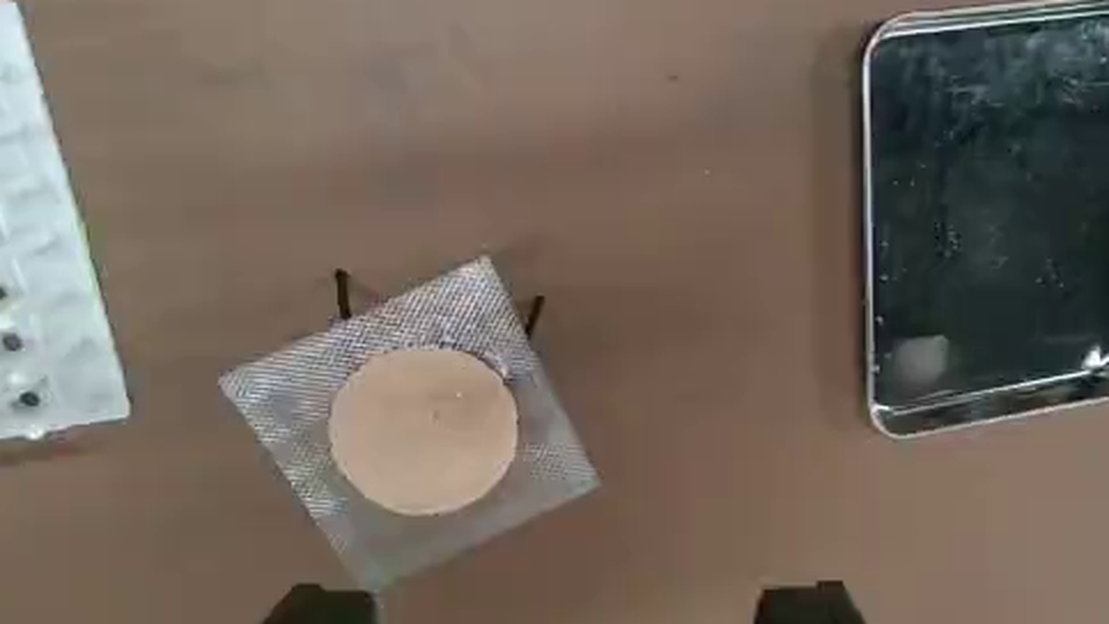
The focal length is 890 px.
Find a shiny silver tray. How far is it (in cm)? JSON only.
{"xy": [1013, 118], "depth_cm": 54.5}
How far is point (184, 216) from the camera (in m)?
0.47
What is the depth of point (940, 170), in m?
0.55
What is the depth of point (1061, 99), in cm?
54.8
